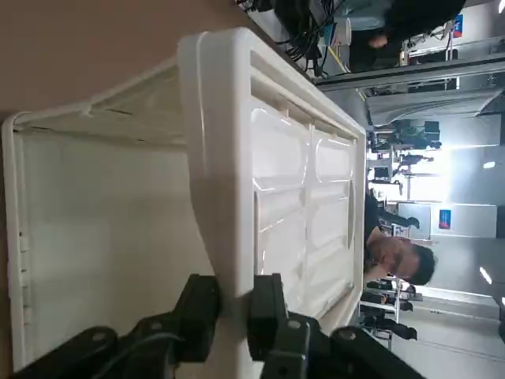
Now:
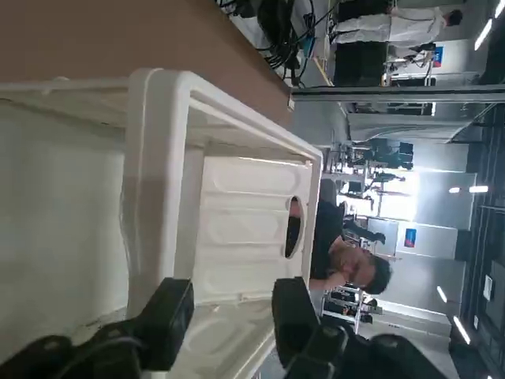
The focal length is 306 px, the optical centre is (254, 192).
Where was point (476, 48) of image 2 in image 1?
[500, 11]
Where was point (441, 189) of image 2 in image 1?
[474, 165]
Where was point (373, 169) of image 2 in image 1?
[399, 152]
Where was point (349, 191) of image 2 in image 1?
[376, 177]
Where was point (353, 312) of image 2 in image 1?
[391, 300]
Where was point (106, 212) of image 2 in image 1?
[149, 231]
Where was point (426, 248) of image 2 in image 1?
[463, 228]
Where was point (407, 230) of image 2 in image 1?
[441, 211]
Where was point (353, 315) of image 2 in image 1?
[392, 304]
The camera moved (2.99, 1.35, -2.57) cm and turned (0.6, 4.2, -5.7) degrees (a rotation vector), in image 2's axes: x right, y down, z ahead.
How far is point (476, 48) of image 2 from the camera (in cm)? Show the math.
In image 1: (500, 11)
Lens distortion: small
Without the rotation = (500, 11) rotated by (-0.6, -4.2, 5.7) degrees = (479, 48)
Disparity in x = 479 − 476 = 3 px, too small to triangulate
Depth by eye ≈ 521.9 cm
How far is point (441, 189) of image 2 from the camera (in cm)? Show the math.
In image 1: (474, 165)
Lens distortion: small
Without the rotation = (474, 165) rotated by (-0.6, -4.2, 5.7) degrees = (443, 189)
Disparity in x = 443 − 441 = 2 px, too small to triangulate
Depth by eye ≈ 608.4 cm
